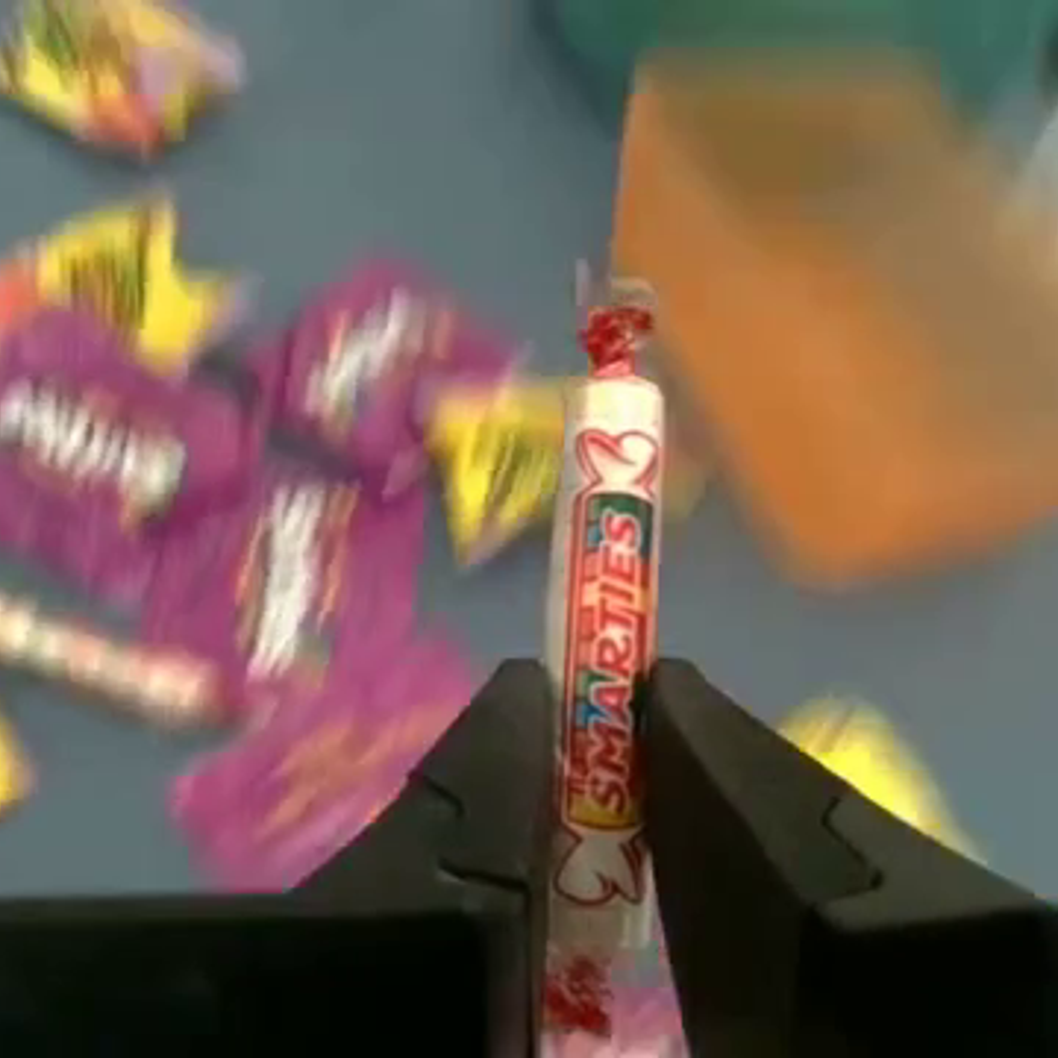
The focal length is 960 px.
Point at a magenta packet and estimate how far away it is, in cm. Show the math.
Position in the image: (89, 454)
Edges: (25, 557), (137, 364)
Size in pixels = √((137 − 25)² + (557 − 364)²) = 223 px
Real size ≈ 6.7 cm
Depth = focal length × real size / size in pixels = 960 × 6.7 / 223 = 28.8 cm
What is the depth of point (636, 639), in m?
0.103
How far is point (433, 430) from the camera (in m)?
0.308
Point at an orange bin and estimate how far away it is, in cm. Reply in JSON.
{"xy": [918, 383], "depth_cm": 38.5}
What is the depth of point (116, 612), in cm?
26.1
